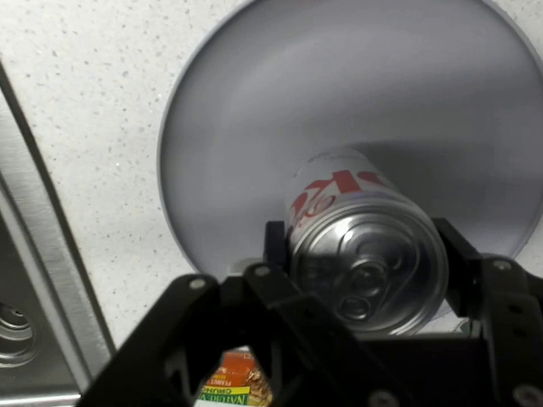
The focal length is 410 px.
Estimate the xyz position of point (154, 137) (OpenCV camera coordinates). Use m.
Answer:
(-0.081, -0.045, 0.285)

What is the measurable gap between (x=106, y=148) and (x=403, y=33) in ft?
0.688

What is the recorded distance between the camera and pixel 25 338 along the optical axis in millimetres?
374

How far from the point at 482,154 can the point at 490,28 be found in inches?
3.20

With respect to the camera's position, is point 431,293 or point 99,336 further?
point 99,336

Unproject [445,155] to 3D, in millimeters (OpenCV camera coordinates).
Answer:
(120, -33, 281)

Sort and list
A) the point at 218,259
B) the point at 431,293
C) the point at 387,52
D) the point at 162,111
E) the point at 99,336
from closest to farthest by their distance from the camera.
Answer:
the point at 431,293 → the point at 387,52 → the point at 162,111 → the point at 218,259 → the point at 99,336

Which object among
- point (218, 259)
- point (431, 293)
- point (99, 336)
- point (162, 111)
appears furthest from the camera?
point (99, 336)

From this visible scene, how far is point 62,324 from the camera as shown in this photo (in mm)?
353

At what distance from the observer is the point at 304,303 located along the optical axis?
9.7 centimetres

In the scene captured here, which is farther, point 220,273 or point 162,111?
point 220,273

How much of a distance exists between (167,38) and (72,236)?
0.166m

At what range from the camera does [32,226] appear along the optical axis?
1.032ft

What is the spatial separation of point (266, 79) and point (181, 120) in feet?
0.198

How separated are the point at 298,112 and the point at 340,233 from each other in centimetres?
14.7

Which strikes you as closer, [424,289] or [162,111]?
[424,289]

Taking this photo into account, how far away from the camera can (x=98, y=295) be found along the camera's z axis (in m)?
0.341

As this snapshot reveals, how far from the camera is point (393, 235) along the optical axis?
0.466 feet

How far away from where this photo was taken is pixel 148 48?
10.28 inches

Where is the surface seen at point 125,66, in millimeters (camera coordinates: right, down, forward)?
(-93, -88, 266)

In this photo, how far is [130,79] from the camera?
0.269 meters

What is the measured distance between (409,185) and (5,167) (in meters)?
0.285

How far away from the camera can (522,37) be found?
0.775 ft
